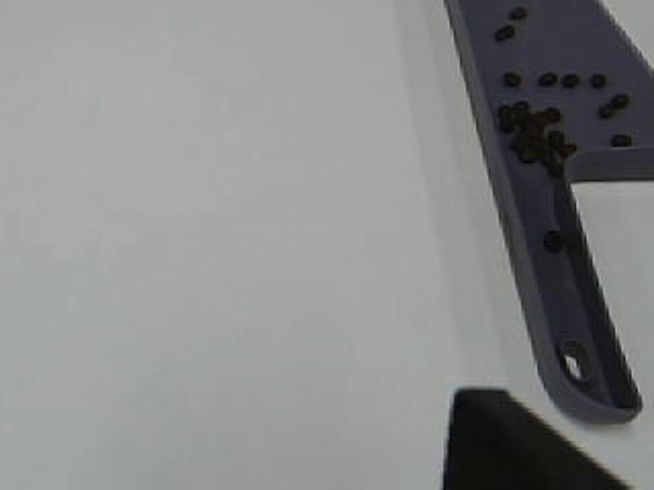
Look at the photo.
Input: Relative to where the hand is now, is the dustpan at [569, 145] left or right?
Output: Right, judging by the image.
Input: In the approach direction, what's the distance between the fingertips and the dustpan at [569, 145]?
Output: Approximately 36.5 cm.
